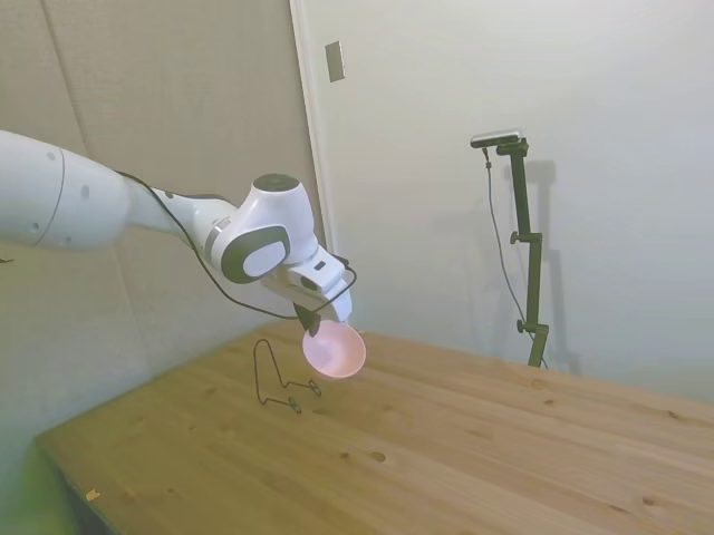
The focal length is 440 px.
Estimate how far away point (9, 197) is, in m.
0.402
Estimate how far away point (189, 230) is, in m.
0.672
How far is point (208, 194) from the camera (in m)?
0.702
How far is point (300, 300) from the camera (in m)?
0.797
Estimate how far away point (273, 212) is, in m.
0.637
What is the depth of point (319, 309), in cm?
77.6
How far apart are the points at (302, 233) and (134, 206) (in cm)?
23.6
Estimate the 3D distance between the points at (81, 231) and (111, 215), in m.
0.032
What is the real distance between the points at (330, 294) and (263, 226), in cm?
16.5
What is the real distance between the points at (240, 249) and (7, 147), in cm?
27.5
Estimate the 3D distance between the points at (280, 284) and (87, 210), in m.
0.394
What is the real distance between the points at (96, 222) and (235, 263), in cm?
19.2
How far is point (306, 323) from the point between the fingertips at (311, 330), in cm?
3.3
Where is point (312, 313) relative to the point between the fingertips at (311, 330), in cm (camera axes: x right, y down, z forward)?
0.8, -4.0, -5.4
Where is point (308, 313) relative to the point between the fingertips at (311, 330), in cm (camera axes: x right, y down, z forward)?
0.0, -4.0, -5.7
